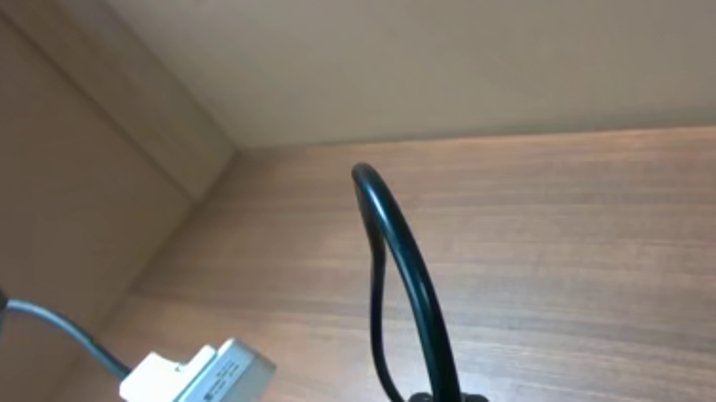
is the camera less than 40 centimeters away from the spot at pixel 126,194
no
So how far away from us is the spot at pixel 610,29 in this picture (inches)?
~20.4 inches
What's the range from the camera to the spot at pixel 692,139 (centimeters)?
~53.0 centimeters
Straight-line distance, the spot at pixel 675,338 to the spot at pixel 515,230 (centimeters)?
~19.4 centimeters
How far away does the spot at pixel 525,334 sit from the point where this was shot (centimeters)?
~49.6 centimeters
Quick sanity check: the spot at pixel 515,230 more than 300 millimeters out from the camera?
yes
